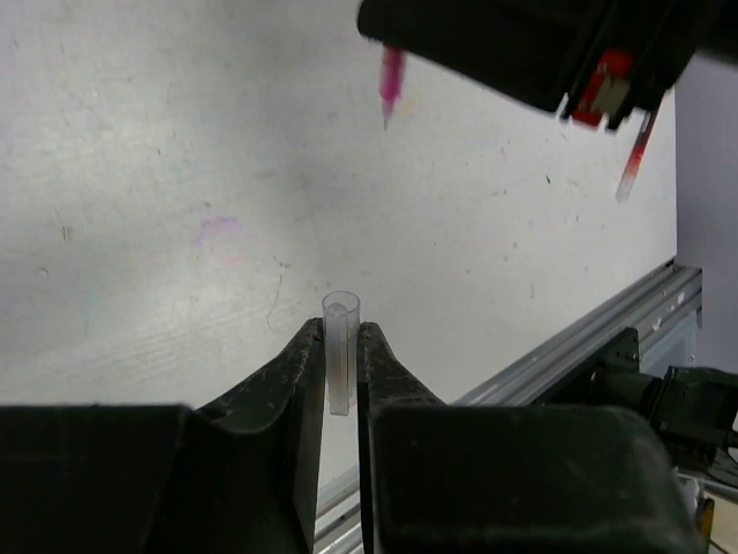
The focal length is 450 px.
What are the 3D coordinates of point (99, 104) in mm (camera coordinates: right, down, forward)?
(-120, -81, 206)

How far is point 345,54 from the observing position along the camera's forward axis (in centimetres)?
27.6

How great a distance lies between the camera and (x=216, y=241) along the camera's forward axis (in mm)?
246

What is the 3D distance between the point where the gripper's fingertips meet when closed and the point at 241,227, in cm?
12.9

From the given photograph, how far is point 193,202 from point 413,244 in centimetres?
15.6

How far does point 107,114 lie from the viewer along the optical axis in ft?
0.685

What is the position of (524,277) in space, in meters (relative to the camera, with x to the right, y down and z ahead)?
(0.148, -0.003, 0.408)

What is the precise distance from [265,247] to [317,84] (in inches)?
4.01

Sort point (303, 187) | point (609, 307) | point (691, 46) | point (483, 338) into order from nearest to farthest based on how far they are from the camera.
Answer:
point (691, 46), point (303, 187), point (483, 338), point (609, 307)

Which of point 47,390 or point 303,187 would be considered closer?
point 47,390

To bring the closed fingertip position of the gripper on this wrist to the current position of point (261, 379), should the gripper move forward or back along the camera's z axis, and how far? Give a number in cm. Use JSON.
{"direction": "back", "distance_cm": 5.4}

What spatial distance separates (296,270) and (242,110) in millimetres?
95

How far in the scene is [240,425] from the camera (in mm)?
67

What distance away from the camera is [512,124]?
374 millimetres

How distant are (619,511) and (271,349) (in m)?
0.254

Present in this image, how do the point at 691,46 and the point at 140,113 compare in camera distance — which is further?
the point at 140,113

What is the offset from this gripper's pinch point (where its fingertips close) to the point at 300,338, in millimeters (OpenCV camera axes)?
(-11, -1, -24)

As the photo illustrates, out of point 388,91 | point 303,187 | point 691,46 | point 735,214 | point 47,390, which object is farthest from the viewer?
point 735,214

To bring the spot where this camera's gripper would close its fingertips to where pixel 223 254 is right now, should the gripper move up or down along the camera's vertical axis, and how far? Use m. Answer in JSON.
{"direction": "up", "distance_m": 0.032}

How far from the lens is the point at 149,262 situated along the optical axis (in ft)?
0.746

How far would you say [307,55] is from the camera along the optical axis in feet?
0.860

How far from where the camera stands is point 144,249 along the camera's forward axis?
0.225 meters

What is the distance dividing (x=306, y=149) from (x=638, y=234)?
0.441 m

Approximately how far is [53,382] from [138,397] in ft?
0.128

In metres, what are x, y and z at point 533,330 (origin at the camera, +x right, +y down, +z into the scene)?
(0.164, 0.047, 0.427)

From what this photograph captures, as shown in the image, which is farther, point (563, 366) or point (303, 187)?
point (563, 366)

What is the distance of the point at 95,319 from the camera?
216 millimetres
